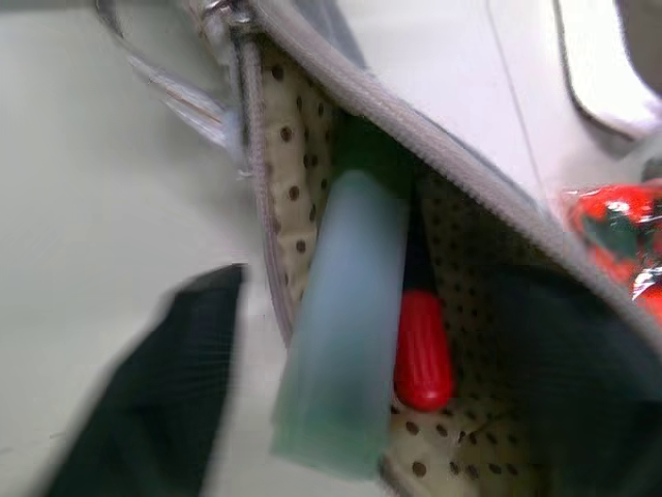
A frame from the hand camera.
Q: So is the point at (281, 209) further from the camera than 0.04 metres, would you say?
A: Yes.
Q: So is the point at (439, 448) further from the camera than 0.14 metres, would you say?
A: No.
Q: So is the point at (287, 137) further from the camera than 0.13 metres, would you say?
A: No.
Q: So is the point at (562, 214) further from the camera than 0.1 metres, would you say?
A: Yes.
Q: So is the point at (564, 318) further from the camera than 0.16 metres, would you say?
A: No.
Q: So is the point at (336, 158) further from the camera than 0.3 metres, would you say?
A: No.
